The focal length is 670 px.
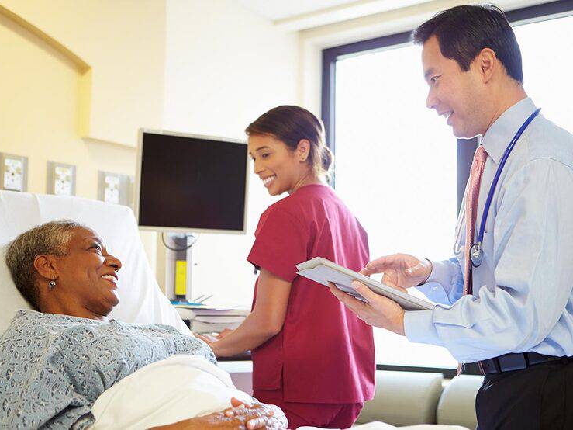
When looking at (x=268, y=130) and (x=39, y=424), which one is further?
(x=268, y=130)

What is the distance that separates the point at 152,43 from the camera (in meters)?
3.37

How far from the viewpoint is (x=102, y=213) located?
2.19 meters

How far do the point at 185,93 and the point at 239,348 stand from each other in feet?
6.44

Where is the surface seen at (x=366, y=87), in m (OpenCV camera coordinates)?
(0.53, -0.85, 4.47)

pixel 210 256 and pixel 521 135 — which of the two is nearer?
pixel 521 135

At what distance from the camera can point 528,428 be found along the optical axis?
49.3 inches

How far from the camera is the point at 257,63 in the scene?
413cm

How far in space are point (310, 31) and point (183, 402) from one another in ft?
11.3

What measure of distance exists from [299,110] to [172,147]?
3.35 feet

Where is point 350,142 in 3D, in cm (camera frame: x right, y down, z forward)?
(43, -49, 451)

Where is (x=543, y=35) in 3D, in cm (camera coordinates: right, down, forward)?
(146, -102, 379)

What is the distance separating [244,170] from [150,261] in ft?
2.22

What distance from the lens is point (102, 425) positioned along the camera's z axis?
4.58ft

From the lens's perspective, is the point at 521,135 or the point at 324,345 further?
the point at 324,345

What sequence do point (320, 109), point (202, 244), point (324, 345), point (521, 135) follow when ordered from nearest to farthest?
point (521, 135), point (324, 345), point (202, 244), point (320, 109)

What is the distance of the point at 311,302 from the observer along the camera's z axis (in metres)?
1.94

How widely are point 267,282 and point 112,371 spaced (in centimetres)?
57

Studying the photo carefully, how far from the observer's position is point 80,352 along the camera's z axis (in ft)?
4.89

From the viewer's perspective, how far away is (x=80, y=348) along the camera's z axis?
150 centimetres

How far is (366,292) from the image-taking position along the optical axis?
129 centimetres

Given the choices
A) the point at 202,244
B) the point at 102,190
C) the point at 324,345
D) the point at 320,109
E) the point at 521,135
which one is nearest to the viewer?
the point at 521,135

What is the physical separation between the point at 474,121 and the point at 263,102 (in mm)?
2838
